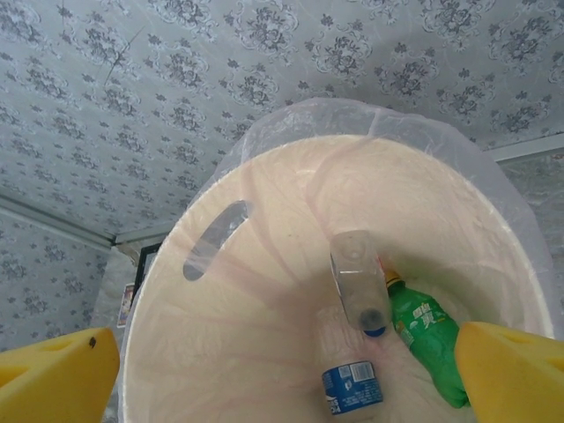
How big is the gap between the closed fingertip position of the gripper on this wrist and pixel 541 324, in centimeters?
11.9

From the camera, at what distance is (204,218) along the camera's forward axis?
0.957 ft

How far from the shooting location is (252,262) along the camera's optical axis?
13.81 inches

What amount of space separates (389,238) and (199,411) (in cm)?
23.7

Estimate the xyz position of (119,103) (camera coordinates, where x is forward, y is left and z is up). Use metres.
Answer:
(0.457, 0.219, 0.145)

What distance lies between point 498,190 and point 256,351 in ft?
0.957

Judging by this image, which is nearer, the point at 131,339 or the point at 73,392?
the point at 73,392

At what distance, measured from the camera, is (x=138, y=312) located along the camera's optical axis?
26.4 cm

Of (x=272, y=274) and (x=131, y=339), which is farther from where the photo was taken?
(x=272, y=274)

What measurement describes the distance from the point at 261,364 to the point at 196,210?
195 millimetres

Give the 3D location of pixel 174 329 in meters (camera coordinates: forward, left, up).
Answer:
(0.287, 0.091, -0.098)

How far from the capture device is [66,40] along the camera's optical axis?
1.228ft

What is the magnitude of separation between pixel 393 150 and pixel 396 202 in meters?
0.077

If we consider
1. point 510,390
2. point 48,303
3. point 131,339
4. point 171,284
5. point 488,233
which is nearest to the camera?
point 510,390

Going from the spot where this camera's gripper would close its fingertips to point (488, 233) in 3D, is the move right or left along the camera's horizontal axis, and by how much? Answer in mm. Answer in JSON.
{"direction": "right", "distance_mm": 110}

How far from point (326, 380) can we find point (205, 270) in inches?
8.17

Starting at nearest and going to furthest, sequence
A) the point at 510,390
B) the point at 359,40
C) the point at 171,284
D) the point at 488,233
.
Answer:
the point at 510,390 → the point at 488,233 → the point at 171,284 → the point at 359,40

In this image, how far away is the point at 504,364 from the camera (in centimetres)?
7.5

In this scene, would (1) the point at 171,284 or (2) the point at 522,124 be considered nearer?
(1) the point at 171,284

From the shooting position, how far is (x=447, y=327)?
363 millimetres

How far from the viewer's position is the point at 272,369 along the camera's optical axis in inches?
15.13

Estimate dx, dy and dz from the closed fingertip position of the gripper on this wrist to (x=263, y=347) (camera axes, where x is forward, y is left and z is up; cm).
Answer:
(28.7, 2.3, -11.5)

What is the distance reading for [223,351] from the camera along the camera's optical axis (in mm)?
329

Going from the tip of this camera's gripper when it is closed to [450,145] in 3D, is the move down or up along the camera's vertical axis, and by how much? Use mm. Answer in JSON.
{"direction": "up", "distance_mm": 72}

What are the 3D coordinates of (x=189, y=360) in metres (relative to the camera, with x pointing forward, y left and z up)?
(0.292, 0.080, -0.127)

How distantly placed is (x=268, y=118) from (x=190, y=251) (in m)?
0.130

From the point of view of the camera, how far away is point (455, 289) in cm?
37.9
